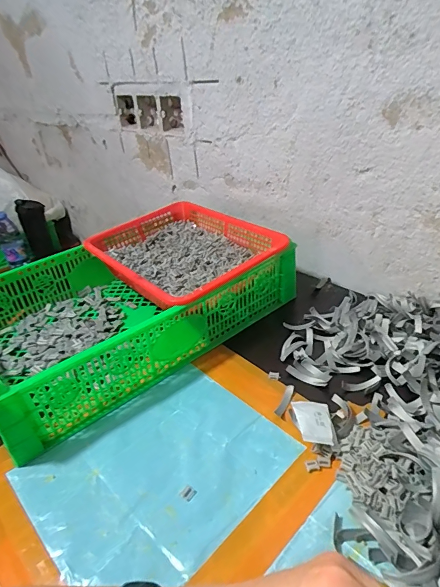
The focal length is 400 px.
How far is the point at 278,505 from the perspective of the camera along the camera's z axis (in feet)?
1.230

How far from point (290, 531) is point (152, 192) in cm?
84.7

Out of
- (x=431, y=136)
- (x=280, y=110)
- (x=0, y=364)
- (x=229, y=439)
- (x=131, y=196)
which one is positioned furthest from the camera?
(x=131, y=196)

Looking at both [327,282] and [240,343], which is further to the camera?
[327,282]

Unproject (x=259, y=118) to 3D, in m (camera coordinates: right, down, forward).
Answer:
(0.068, -0.301, 0.682)

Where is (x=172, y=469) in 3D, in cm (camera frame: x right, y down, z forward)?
(-4.9, 18.4, 41.4)

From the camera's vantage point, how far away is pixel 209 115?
30.08 inches

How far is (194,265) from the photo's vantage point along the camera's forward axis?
68.1cm

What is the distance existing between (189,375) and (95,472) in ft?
0.544

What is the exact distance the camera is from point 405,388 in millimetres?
480

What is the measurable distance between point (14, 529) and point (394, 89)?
65.2 cm

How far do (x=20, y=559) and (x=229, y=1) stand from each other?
30.18 inches

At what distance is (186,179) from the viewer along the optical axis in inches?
35.37

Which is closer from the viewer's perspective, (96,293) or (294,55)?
(294,55)

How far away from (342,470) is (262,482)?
81 mm

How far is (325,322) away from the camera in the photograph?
59.8 cm

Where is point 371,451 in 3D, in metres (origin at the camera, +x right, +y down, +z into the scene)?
(0.153, 0.159, 0.400)

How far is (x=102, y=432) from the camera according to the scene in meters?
0.464

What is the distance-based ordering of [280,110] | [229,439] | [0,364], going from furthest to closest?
[280,110], [0,364], [229,439]

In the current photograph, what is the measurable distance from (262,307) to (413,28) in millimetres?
409

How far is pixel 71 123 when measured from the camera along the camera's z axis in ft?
3.788

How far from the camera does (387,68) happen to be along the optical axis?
0.503m

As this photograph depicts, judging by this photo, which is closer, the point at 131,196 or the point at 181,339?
the point at 181,339
